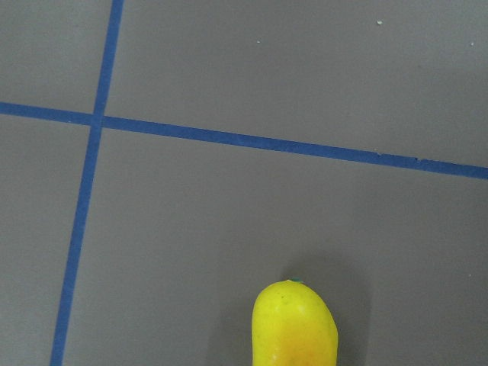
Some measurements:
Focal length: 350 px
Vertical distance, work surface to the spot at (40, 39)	0.000 meters
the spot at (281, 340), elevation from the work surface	0.054 meters
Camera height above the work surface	0.290 meters
